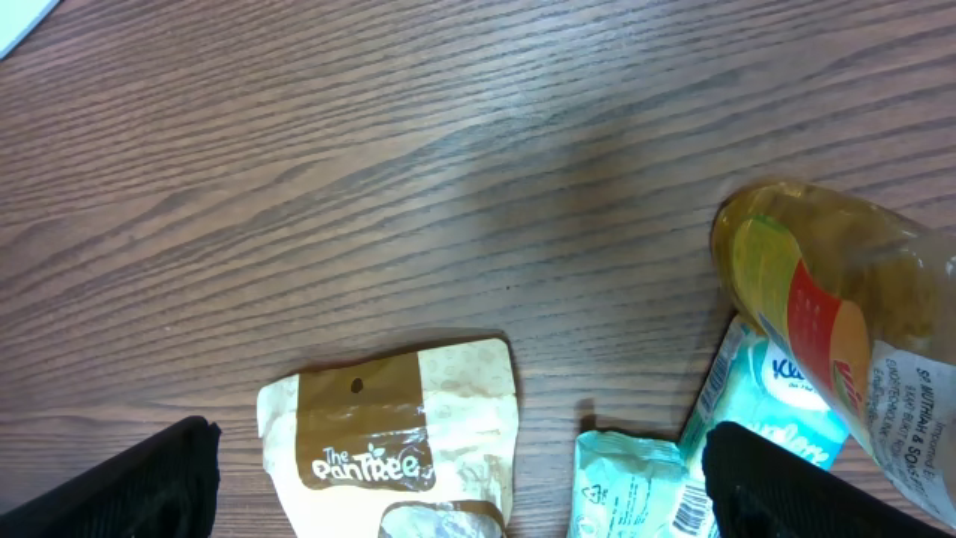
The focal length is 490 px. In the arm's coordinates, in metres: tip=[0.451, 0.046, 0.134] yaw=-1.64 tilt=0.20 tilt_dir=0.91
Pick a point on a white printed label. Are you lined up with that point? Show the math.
White printed label: at (911, 408)
Going straight down, the gripper lands at: (525, 251)
Offset right in the image ≈ 0.080 m
Offset up in the image ≈ 0.012 m, after correcting for the viewing angle (in raw pixels, the point is below the landing spot)
Image right, in the arm's axes = (cos(yaw), sin(yaw)) = (cos(-1.64), sin(-1.64)) = (-0.069, -0.998)
Image up, in the arm's axes = (-sin(yaw), cos(yaw)) = (0.998, -0.069)
Move = offset right × image right + offset up × image up = 0.080 × (-0.069, -0.998) + 0.012 × (0.998, -0.069) = (0.006, -0.081) m
Goal = tip + move = (0.451, 0.046) + (0.006, -0.081) = (0.457, -0.035) m
Length of the move = √(0.006² + (-0.081)²) = 0.081 m
Lined up (within 0.02 m)? 0.081 ≥ 0.02, so no
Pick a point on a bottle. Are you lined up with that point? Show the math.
Bottle: at (838, 271)
Going straight down, the gripper lands at: (525, 251)
Offset right in the image ≈ 0.082 m
Offset up in the image ≈ 0.027 m, after correcting for the viewing angle (in raw pixels, the point is below the landing spot)
Image right, in the arm's axes = (cos(yaw), sin(yaw)) = (cos(-1.64), sin(-1.64)) = (-0.069, -0.998)
Image up, in the arm's axes = (-sin(yaw), cos(yaw)) = (0.998, -0.069)
Move = offset right × image right + offset up × image up = 0.082 × (-0.069, -0.998) + 0.027 × (0.998, -0.069) = (0.021, -0.084) m
Goal = tip + move = (0.451, 0.046) + (0.021, -0.084) = (0.472, -0.038) m
Length of the move = √(0.021² + (-0.084)²) = 0.087 m
Lined up (within 0.02 m)? 0.087 ≥ 0.02, so no
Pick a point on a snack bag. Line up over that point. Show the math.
Snack bag: at (390, 431)
Going straight down, the gripper lands at: (525, 251)
Offset right in the image ≈ -0.059 m
Offset up in the image ≈ -0.084 m
Image right, in the arm's axes = (cos(yaw), sin(yaw)) = (cos(-1.64), sin(-1.64)) = (-0.069, -0.998)
Image up, in the arm's axes = (-sin(yaw), cos(yaw)) = (0.998, -0.069)
Move = offset right × image right + offset up × image up = -0.059 × (-0.069, -0.998) + (-0.084) × (0.998, -0.069) = (-0.080, 0.065) m
Goal = tip + move = (0.451, 0.046) + (-0.080, 0.065) = (0.371, 0.111) m
Length of the move = √((-0.080)² + 0.065²) = 0.103 m
Lined up before moving (within 0.02 m)? 0.103 ≥ 0.02, so no
